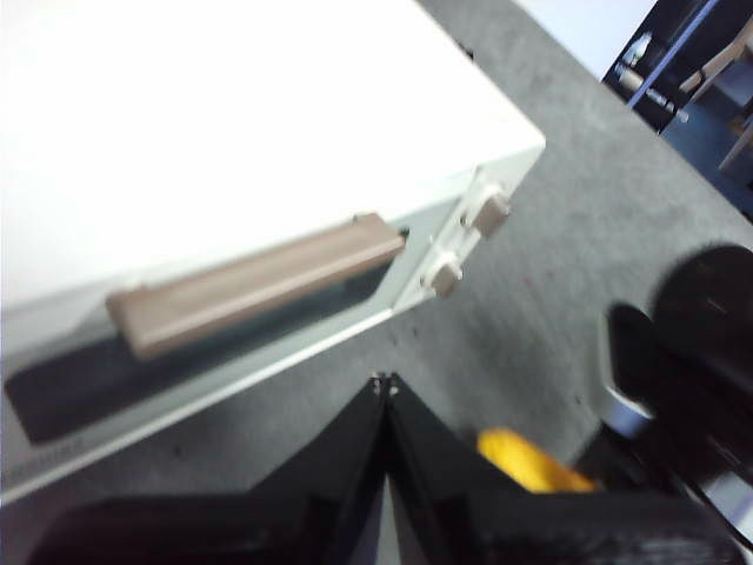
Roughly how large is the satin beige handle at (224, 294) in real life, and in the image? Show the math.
Physical size ≈ 13.4 cm
Edges: (118, 330), (402, 235)
Size in the image = √((402 − 118)² + (330 − 235)²) = 299 px
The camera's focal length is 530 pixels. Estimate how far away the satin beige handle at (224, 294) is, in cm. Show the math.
Distance from the camera = focal length × physical size / size in the image = 530 × 13.4 / 299 = 23.8 cm
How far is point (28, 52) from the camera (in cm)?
24.3
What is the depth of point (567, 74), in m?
0.839
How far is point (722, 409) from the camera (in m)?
0.233
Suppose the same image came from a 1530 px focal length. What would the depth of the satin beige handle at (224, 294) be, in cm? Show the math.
Distance from the camera = focal length × physical size / size in the image = 1530 × 13.4 / 299 = 68.6 cm
